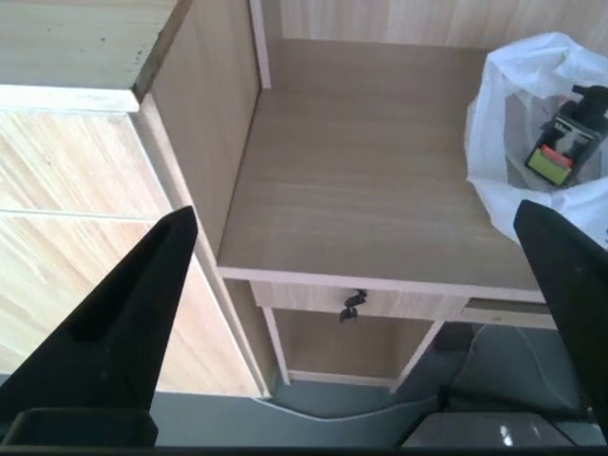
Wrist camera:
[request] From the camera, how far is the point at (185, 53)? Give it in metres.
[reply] Roughly 0.354 m.
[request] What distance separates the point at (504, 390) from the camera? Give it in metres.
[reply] Roughly 1.035 m.
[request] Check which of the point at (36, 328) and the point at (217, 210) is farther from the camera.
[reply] The point at (36, 328).
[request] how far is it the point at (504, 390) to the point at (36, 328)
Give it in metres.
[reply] Roughly 1.028 m.
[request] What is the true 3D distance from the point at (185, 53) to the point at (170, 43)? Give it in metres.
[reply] Roughly 0.031 m.
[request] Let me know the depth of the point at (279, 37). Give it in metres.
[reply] Roughly 0.702 m.
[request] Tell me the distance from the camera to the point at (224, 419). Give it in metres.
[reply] Roughly 1.019 m.
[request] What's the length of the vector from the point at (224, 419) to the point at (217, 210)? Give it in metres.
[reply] Roughly 0.734 m.
